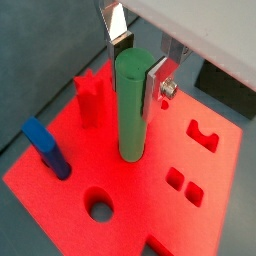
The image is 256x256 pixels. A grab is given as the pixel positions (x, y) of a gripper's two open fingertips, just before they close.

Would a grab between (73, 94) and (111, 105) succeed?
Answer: Yes

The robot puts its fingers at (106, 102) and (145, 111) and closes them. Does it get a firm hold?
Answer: No

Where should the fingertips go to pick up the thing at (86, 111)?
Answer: [[70, 109], [112, 99]]

